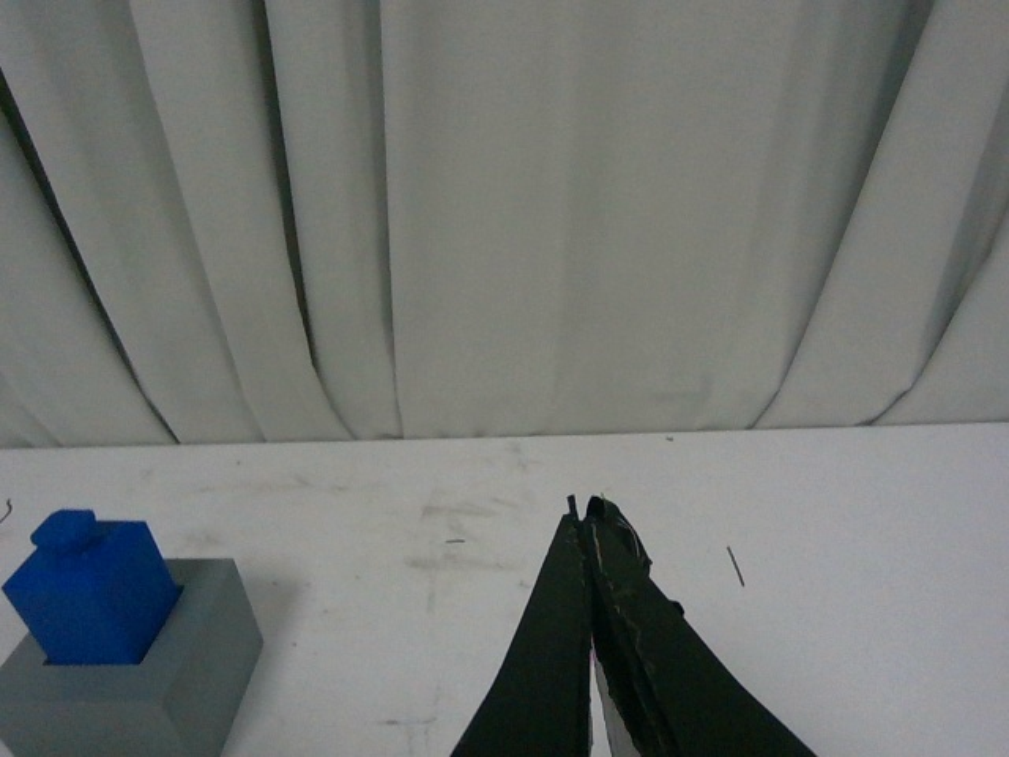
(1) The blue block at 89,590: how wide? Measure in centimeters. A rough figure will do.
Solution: 7cm
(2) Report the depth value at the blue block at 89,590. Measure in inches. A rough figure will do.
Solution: 11in
